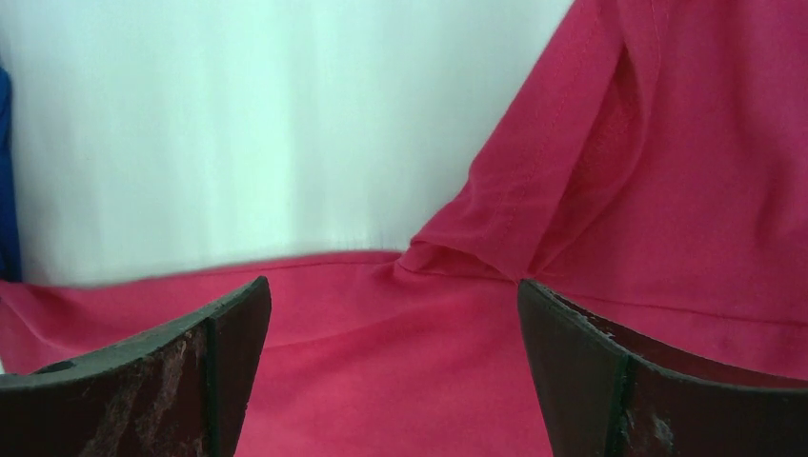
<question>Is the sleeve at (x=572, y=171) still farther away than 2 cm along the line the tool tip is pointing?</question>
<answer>yes</answer>
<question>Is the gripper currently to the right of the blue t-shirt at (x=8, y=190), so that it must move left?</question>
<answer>yes</answer>
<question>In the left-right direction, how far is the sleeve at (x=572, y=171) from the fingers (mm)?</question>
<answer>right by 71 mm</answer>
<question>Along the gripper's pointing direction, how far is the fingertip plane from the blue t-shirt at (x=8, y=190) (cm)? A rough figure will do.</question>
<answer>about 17 cm</answer>
